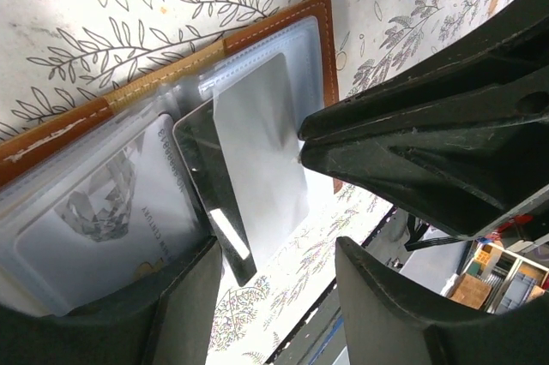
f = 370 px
is the printed card near column 107, row 214 on the right or left of the robot hand in this shot?
A: right
B: left
-> B: left
To bring the printed card near column 107, row 214 to the black card near column 206, row 167, is the motion to the right or to the left in the image?
A: left
B: right
-> B: right
